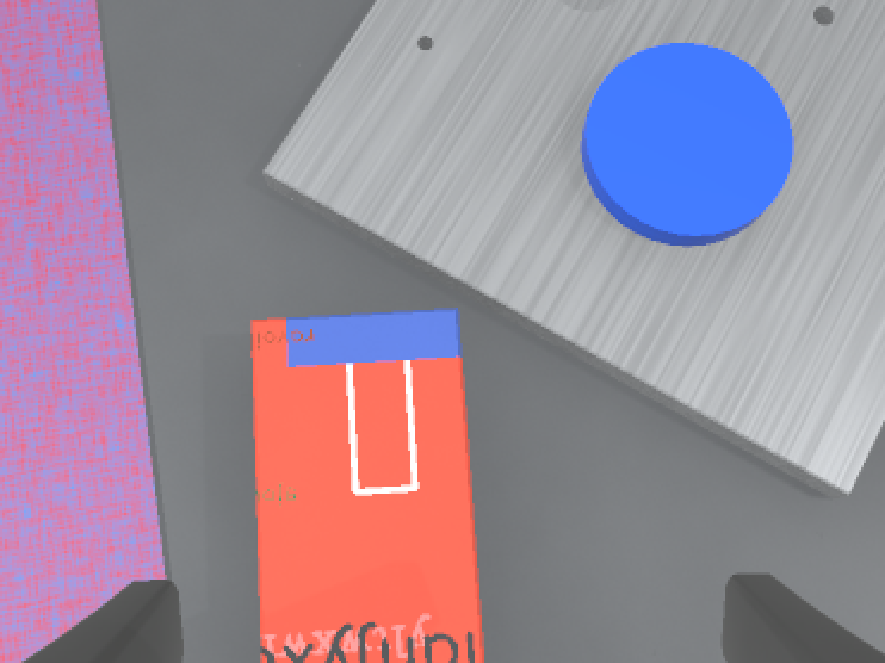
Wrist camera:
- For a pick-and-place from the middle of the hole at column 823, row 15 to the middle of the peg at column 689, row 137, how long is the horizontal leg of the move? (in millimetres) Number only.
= 55
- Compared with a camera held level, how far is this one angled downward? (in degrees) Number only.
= 74
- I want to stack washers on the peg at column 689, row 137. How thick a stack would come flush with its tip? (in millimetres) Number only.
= 7
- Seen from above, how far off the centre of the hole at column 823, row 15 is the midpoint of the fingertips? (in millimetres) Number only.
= 180
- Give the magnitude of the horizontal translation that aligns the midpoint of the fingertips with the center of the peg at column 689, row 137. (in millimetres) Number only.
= 127
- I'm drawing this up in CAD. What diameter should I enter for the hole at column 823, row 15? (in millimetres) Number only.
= 5
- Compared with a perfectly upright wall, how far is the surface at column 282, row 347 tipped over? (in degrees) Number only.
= 90
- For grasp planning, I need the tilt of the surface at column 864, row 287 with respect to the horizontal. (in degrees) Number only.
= 0
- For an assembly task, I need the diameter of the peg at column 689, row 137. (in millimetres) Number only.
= 51
